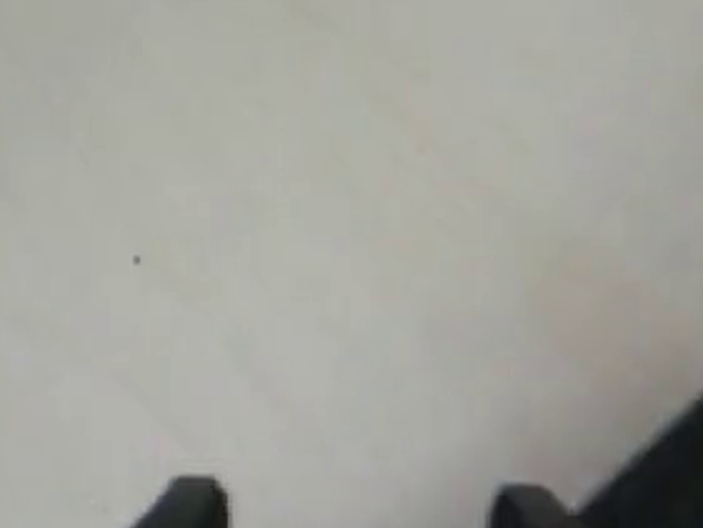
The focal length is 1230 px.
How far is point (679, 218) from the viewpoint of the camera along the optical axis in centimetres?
20.1

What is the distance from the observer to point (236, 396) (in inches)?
7.34

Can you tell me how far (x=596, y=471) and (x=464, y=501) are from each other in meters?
0.021

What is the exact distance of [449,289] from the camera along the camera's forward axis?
0.639 feet

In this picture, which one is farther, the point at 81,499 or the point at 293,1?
the point at 293,1

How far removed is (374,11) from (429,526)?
8.8 centimetres

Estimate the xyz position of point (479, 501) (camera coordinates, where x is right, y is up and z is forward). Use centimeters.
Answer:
(1.9, -3.5, 18.3)

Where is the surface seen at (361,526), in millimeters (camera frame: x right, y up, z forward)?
(1, -39, 181)

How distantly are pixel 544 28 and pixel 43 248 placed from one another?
0.301ft

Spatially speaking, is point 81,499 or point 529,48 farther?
point 529,48

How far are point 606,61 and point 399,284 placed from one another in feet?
0.179

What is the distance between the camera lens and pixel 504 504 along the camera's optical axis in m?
0.114

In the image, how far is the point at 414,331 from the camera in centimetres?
19.2

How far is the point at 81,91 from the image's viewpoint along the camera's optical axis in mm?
203

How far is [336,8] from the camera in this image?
0.693 ft

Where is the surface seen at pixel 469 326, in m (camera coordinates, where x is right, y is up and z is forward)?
(0.018, -0.010, 0.193)

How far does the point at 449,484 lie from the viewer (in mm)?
184

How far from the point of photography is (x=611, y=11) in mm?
214
